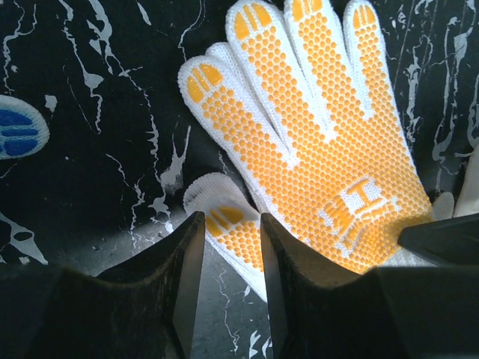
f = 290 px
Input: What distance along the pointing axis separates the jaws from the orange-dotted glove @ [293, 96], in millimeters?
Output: 55 mm or so.
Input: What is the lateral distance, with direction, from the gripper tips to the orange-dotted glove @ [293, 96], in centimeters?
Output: Should be 3.3 cm right.
